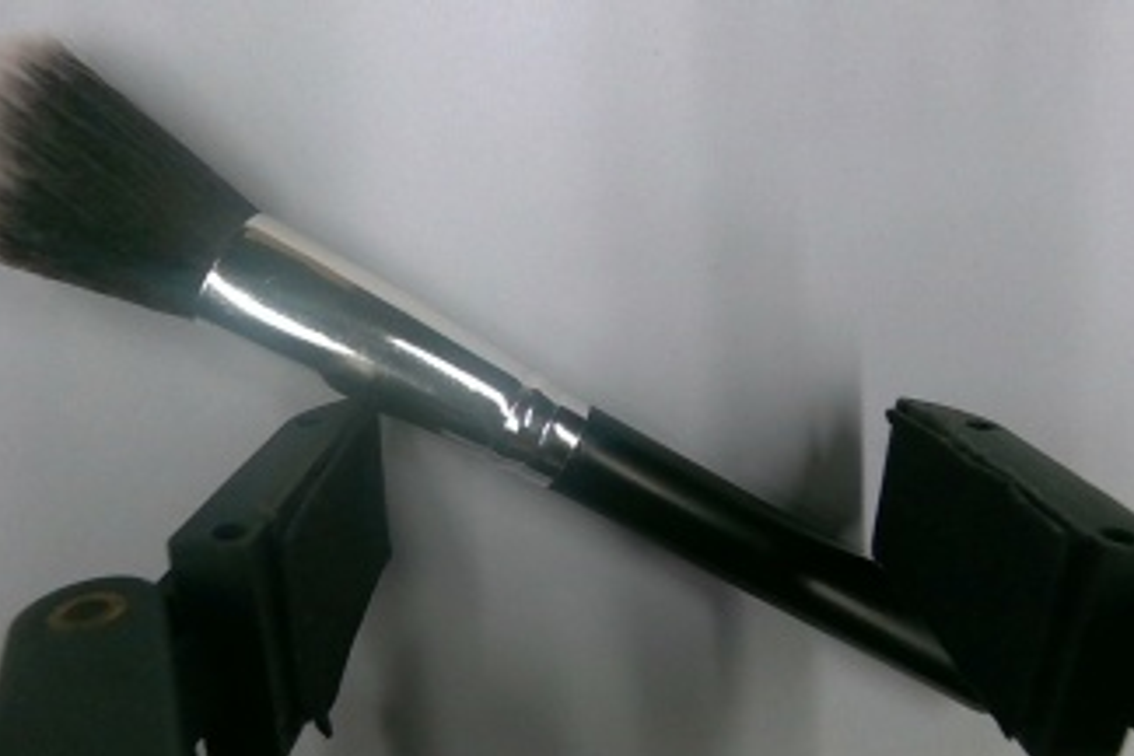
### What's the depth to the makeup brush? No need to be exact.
approx. 84 mm

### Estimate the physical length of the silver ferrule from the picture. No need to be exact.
approx. 47 mm

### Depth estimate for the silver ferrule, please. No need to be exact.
approx. 88 mm

